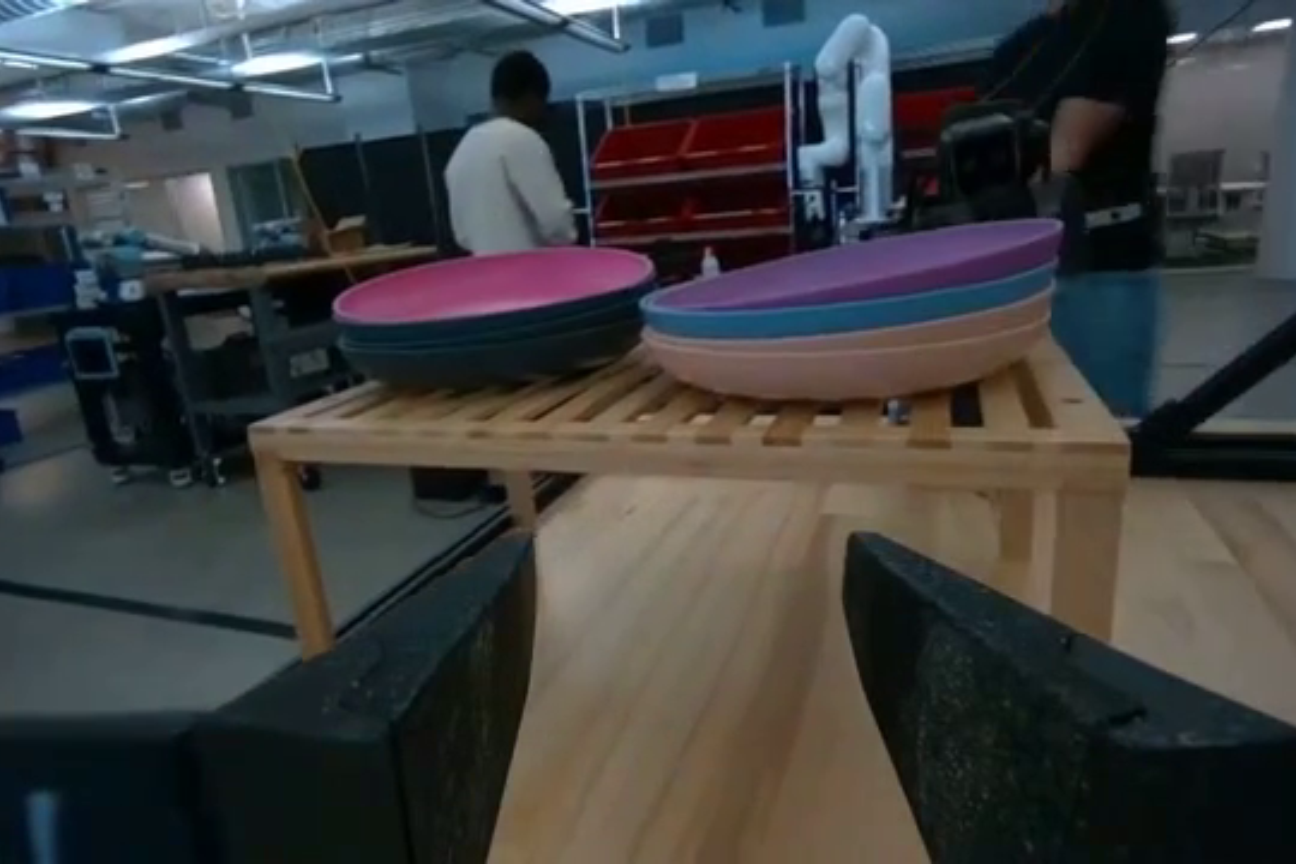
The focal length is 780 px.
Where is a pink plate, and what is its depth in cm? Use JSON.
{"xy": [476, 286], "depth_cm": 54.0}
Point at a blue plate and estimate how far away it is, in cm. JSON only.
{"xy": [951, 301], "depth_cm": 30.6}
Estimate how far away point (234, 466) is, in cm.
413.2
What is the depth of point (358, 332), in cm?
43.5
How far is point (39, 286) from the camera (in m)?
4.434
